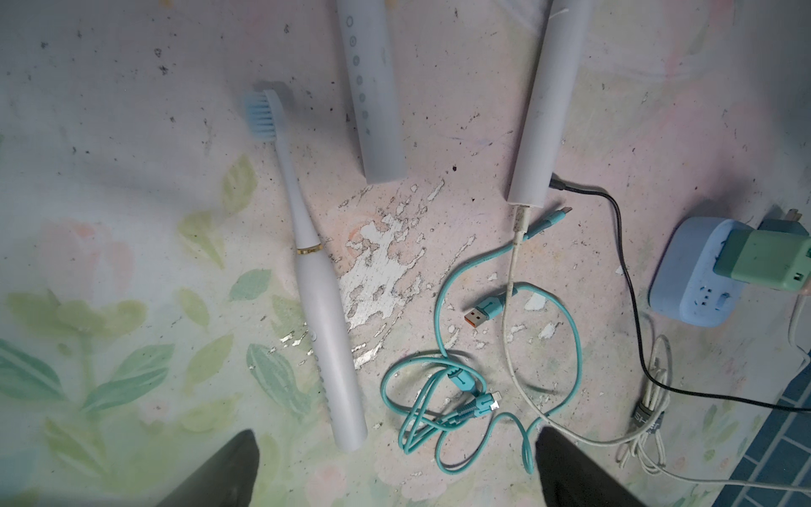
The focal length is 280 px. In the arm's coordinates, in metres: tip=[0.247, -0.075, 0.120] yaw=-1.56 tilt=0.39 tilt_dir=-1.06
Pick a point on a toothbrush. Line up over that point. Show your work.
Toothbrush: at (319, 293)
Where the gripper would land: (346, 316)
Error right in the picture ≈ -0.016 m
Error up in the picture ≈ 0.018 m
Picture right, in the arm's axes = (cos(yaw), sin(yaw)) = (cos(-1.56), sin(-1.56)) = (0.011, -1.000)
Picture up, in the arm's axes = (-sin(yaw), cos(yaw)) = (1.000, 0.011)
Move = error right * picture right + error up * picture up = -0.016 * (0.011, -1.000) + 0.018 * (1.000, 0.011) = (0.018, 0.016) m
Goal = tip + move = (0.247, -0.075) + (0.018, 0.016) = (0.265, -0.059) m
Distance to move = sqrt(0.018^2 + 0.016^2) = 0.024 m
Already lined up (within 0.02 m)? 0.024 >= 0.02, so no
